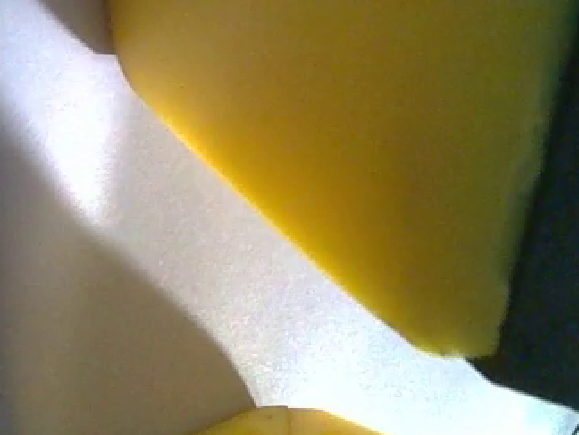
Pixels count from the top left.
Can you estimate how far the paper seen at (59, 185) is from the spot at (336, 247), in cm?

2.6

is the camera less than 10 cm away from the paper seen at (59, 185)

yes

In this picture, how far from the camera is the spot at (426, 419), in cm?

13.3

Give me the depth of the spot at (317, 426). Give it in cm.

8.5

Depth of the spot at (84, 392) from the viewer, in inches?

2.8

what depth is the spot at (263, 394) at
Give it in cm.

9.2

